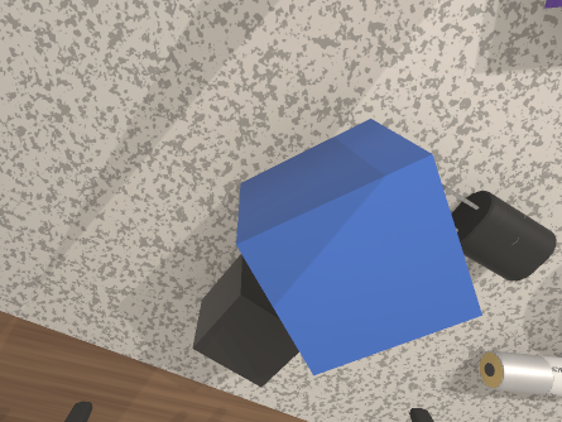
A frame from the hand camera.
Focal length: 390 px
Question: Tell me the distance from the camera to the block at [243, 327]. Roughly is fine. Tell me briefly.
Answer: Roughly 0.17 m from the viewpoint.

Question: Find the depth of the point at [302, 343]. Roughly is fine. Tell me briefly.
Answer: 0.14 m.

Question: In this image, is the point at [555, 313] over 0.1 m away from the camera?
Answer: yes

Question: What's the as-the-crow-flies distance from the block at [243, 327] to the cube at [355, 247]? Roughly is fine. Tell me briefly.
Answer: Straight line: 0.07 m.

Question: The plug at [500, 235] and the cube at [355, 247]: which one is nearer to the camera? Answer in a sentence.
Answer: I'd say the cube.

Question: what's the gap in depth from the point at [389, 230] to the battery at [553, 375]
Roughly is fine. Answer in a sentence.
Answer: It's 0.09 m farther away.

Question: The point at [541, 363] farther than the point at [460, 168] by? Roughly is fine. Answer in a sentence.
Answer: The gap is 0.03 m.

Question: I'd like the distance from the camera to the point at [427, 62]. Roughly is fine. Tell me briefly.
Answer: Roughly 0.17 m.

